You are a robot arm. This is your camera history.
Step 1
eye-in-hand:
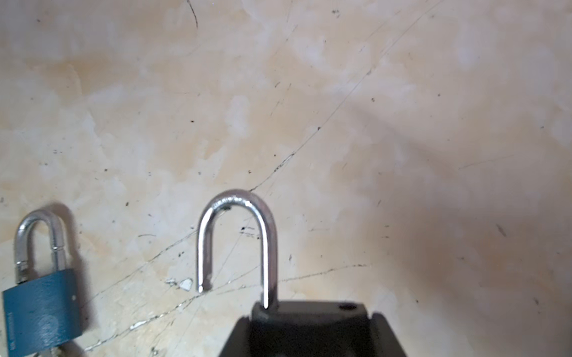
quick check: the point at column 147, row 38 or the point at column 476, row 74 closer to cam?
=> the point at column 476, row 74
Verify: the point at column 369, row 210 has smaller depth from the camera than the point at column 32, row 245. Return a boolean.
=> true
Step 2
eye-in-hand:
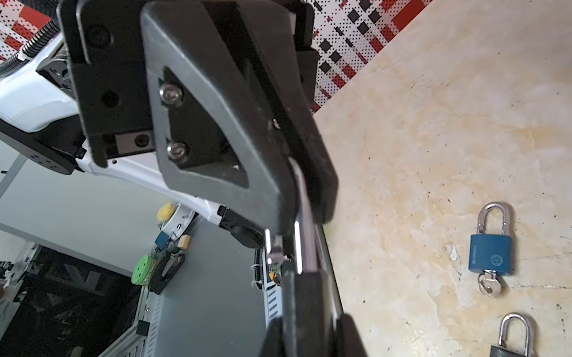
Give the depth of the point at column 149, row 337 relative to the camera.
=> 0.800 m
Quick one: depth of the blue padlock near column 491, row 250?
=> 0.327 m
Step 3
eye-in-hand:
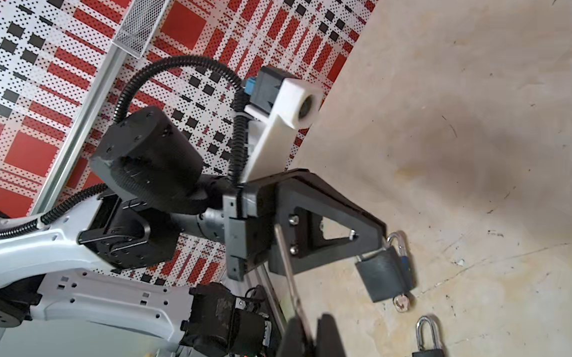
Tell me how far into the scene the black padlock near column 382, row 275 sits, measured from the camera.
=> 0.232 m
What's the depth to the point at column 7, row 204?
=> 0.723 m
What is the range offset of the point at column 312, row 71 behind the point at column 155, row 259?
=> 0.480 m
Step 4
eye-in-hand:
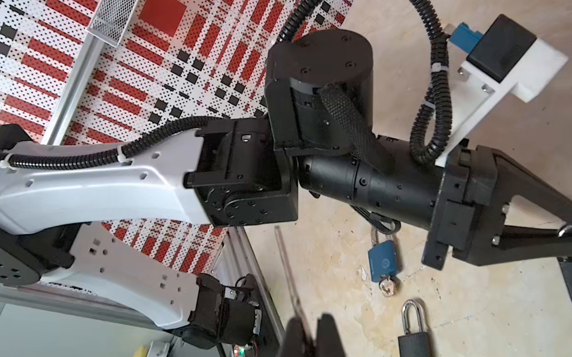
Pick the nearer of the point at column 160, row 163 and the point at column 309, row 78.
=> the point at column 309, row 78
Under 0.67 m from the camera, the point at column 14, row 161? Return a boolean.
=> true
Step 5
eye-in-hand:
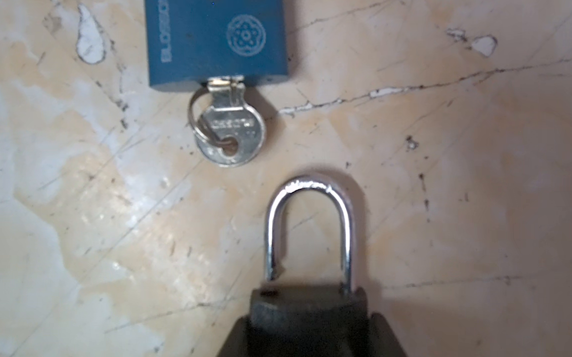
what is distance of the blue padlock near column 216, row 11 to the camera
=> 0.085 m
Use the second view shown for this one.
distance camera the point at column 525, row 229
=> 0.324 m
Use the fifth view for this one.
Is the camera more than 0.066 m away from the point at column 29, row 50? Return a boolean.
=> true
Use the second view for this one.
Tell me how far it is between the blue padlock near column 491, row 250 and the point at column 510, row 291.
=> 0.036 m
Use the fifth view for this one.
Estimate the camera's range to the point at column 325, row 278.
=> 0.102 m
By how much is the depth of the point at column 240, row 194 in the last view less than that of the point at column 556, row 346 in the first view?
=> 0.060 m
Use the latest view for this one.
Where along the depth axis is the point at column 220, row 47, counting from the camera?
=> 0.085 m
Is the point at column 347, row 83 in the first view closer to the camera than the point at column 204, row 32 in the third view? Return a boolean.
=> true
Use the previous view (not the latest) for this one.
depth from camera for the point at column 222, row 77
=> 0.756 m
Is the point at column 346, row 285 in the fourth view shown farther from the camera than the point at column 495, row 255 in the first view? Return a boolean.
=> true
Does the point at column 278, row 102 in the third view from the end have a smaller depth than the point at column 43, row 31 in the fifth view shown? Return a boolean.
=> false
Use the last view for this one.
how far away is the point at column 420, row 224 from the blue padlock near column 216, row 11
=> 0.080 m
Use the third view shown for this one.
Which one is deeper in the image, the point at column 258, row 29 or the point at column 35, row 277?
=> the point at column 258, row 29
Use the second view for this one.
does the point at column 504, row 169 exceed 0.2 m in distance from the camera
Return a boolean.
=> true
